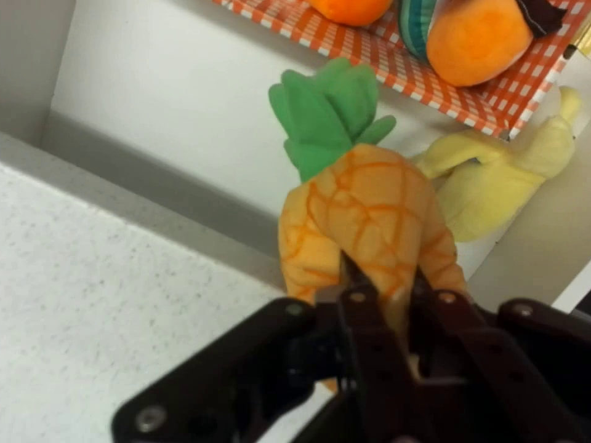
distance from the yellow plush at (x=484, y=190) to the spot at (x=557, y=296): 7.8 cm
the yellow plush at (x=484, y=190) distance from viewpoint: 29.6 cm
estimated depth of the spot at (x=141, y=184): 36.9 cm
the spot at (x=557, y=296) camera range: 28.0 cm
depth at the spot at (x=492, y=292): 34.1 cm
